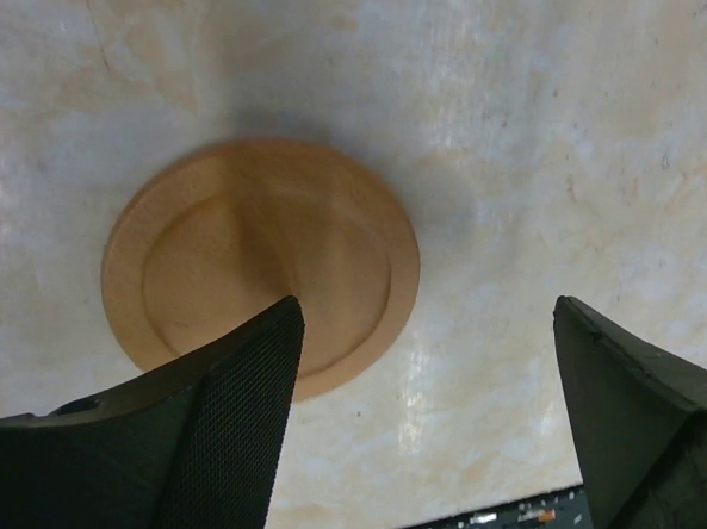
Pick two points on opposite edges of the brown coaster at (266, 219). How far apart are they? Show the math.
Physical size ≈ 8.8 cm
Edges: (111, 234), (414, 293)
Apparent size = √((414 − 111)² + (293 − 234)²) = 309 px
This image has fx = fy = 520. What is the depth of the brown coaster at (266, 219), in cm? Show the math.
Distance from the camera = focal length × physical size ÷ apparent size = 520 × 8.8 ÷ 309 = 14.8 cm
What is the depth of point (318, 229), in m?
0.149
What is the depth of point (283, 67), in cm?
12.9
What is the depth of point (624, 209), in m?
0.189
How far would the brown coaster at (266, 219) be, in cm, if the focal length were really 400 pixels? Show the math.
Distance from the camera = focal length × physical size ÷ apparent size = 400 × 8.8 ÷ 309 = 11.4 cm
